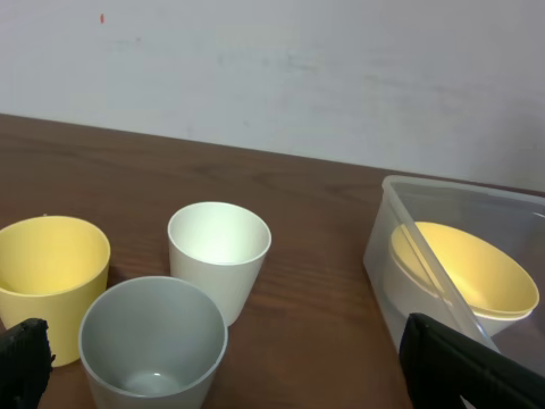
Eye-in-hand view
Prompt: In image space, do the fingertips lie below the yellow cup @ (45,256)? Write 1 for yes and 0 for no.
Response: 1

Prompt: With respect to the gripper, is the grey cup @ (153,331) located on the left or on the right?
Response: left

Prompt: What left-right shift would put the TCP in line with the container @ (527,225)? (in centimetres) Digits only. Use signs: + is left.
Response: -30.3

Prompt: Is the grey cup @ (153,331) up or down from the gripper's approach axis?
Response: down

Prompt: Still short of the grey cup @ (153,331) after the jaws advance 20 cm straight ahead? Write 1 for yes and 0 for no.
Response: 0

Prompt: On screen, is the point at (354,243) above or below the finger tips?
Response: above

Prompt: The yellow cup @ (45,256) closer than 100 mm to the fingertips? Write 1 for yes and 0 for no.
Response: 0

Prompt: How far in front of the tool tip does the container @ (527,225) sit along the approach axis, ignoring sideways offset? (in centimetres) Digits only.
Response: 24.4

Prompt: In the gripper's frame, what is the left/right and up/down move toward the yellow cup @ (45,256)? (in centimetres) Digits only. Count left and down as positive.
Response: [12.7, 7.9]

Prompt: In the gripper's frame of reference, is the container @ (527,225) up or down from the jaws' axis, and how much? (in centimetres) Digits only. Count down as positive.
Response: 10.4

